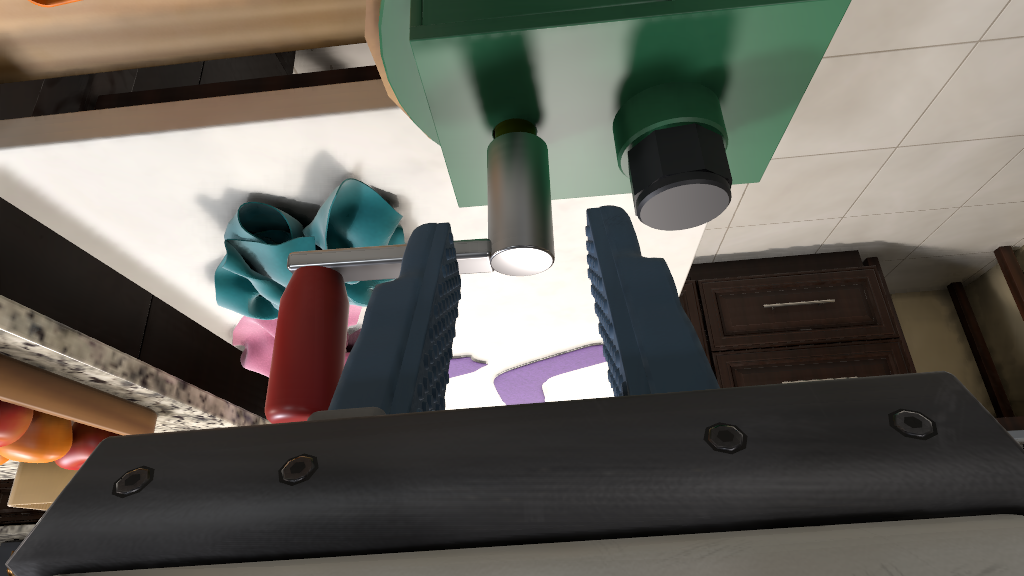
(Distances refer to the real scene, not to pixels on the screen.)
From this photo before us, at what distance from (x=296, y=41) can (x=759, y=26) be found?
1.183 ft

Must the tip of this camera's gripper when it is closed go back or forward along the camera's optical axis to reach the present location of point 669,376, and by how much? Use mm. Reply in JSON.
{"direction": "back", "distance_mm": 66}

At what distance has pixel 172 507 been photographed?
0.229 ft

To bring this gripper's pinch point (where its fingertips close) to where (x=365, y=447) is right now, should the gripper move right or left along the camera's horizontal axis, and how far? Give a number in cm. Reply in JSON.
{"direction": "left", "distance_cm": 2.1}

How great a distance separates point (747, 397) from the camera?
0.075 m

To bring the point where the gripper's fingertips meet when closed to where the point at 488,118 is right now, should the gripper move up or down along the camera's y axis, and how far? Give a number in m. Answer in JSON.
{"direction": "up", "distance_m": 0.049}

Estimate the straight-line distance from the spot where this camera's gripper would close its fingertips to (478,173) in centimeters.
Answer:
8.9

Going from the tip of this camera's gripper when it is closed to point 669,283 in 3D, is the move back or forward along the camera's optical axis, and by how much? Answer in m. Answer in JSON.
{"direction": "back", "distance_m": 0.042}

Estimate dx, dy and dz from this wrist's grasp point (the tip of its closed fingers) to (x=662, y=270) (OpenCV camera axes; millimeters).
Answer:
(29, 7, -38)

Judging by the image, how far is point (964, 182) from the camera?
2060mm

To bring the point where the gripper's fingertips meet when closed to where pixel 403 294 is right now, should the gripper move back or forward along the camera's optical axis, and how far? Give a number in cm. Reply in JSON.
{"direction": "back", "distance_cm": 3.5}

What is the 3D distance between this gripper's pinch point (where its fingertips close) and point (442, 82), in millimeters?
70

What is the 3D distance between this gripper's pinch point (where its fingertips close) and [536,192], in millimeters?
43

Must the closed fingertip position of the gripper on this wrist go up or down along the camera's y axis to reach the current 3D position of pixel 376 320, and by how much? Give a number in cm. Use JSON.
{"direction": "down", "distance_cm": 1.7}

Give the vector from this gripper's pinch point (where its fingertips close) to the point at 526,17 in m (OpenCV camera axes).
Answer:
(0.002, -0.070, 0.018)

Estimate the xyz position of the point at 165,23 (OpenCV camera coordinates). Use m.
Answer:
(-0.241, -0.184, 0.421)

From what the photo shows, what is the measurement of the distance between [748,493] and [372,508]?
0.132 feet

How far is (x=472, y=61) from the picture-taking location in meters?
0.190

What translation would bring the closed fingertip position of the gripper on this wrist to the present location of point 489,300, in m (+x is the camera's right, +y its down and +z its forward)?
(-0.030, 0.026, 0.569)

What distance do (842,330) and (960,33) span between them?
3.666 feet
